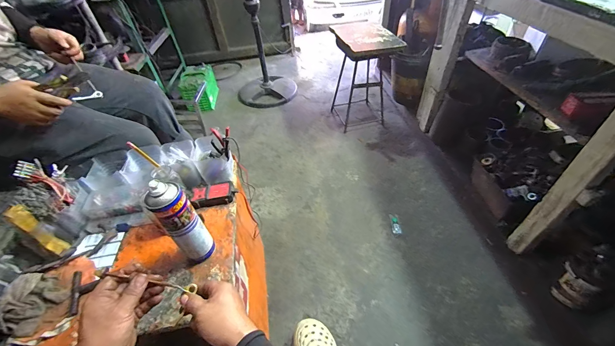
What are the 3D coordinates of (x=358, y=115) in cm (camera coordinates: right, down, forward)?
(33.3, -37.4, 182.5)

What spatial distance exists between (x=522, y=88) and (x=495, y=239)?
592mm

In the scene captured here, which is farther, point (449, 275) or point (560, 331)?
point (449, 275)

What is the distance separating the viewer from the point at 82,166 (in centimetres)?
81.2

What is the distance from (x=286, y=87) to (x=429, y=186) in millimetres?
1189

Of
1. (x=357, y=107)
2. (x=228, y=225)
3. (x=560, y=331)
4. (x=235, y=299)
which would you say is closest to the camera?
(x=235, y=299)

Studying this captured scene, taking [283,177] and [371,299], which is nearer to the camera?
[371,299]

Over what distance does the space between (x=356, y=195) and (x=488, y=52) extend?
2.888ft

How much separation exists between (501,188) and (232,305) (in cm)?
104.3

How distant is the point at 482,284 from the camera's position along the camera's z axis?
3.251 ft

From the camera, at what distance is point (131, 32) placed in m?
1.691

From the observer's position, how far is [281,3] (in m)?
2.216

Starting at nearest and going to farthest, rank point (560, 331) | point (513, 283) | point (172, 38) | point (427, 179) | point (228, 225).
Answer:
point (228, 225), point (560, 331), point (513, 283), point (427, 179), point (172, 38)

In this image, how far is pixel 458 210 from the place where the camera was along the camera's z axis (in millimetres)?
1232

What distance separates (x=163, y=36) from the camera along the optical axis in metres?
2.096

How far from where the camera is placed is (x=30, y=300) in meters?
0.569

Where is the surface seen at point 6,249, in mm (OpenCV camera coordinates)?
(-639, 163, 625)

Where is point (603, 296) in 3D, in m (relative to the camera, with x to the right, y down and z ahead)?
(0.810, 0.338, 0.738)

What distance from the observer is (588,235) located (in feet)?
2.869

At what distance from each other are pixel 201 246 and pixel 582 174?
973 millimetres

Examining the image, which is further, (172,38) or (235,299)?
(172,38)

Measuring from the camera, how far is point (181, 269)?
62.9 cm

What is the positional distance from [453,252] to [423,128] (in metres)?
0.695
